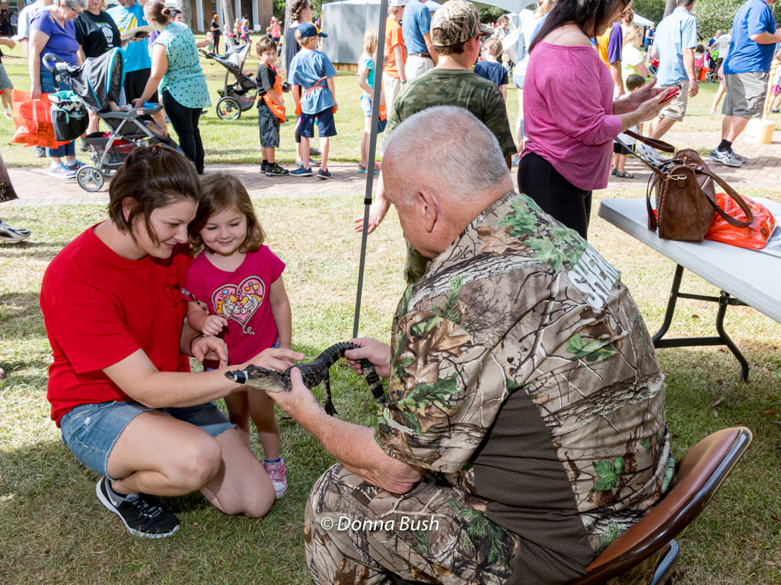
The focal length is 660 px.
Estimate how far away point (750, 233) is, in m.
3.135
